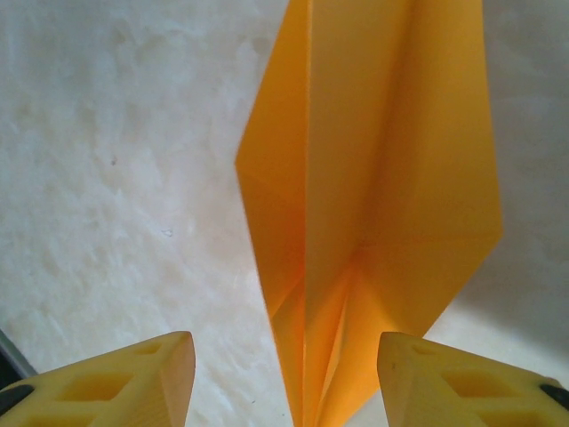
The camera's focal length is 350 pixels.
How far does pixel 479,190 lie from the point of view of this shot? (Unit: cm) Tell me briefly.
Approximately 9.7 centimetres.
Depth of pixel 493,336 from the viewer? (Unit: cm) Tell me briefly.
Roughly 11.1 centimetres from the viewpoint.
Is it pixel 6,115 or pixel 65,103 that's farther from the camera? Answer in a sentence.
My answer is pixel 6,115.
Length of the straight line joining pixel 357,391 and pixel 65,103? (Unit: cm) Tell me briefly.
Best guess: 23.5 centimetres.
